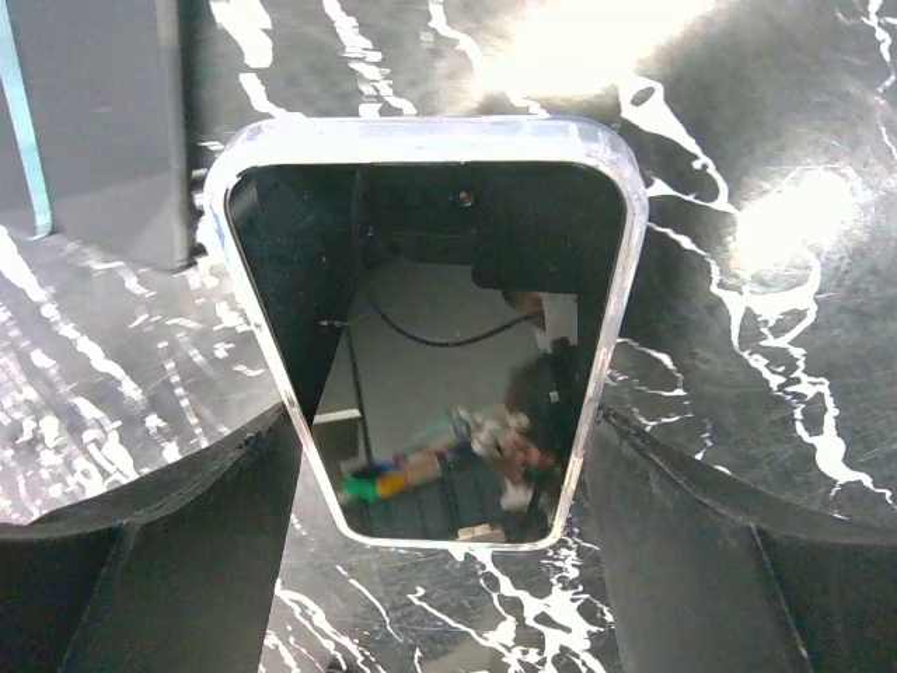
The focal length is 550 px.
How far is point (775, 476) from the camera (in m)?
0.177
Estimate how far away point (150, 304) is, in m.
0.238
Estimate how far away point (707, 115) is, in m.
0.142
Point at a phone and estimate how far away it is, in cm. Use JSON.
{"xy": [409, 255], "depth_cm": 10.9}
